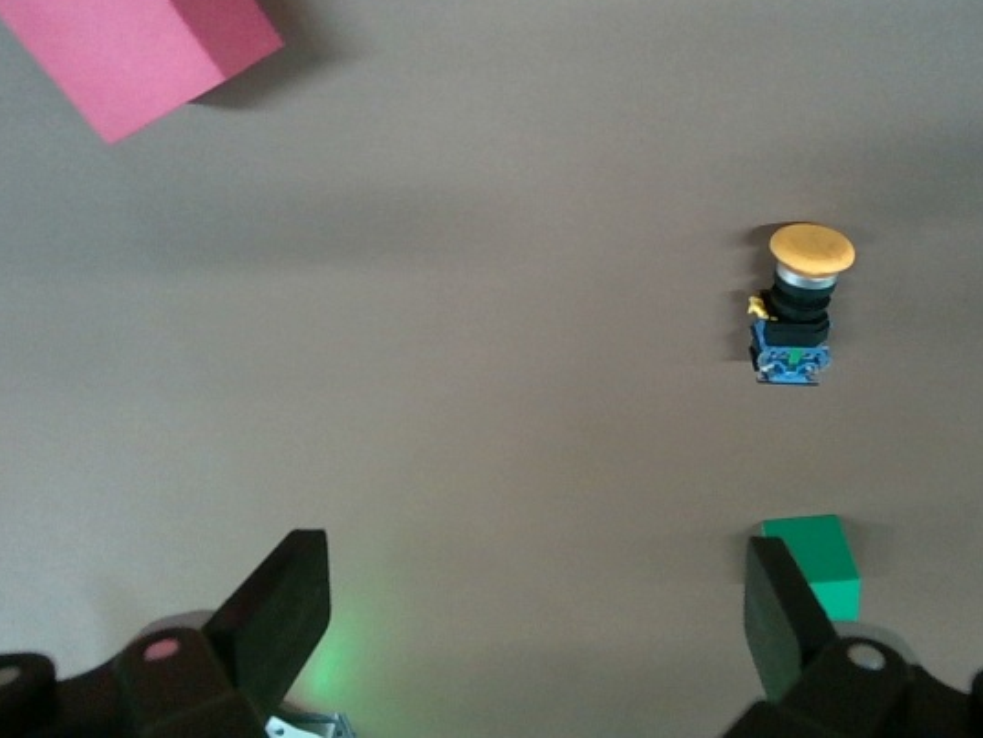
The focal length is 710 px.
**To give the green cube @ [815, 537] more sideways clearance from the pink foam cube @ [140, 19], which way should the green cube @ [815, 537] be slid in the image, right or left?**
Right

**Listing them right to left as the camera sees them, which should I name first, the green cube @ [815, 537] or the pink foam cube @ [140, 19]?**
The green cube

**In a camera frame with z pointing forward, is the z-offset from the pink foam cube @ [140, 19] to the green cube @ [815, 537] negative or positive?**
Positive

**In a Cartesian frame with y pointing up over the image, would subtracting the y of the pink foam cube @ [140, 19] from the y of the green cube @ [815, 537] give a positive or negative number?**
Negative

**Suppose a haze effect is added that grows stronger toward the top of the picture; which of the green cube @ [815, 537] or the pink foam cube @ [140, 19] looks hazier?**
The pink foam cube

